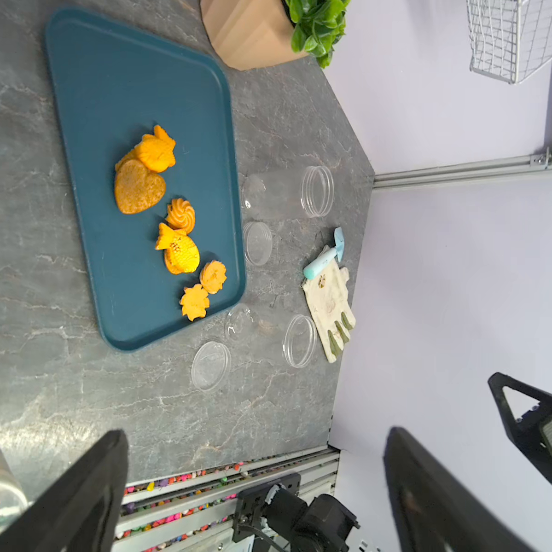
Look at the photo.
To move the teal tray at pixel column 130, row 81 farther from the frame's centre, would a left or right pan of the camera help? Answer: right
If the wrist turned the camera away from the fish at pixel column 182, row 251, would it be turning left or right? Answer: right
